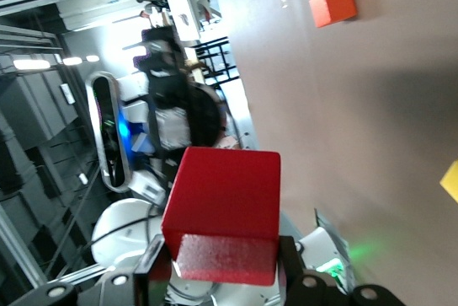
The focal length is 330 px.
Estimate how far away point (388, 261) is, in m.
0.688
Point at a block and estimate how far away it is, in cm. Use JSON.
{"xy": [225, 201], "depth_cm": 14.6}
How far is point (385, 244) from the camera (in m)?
0.675
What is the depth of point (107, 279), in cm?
11.5
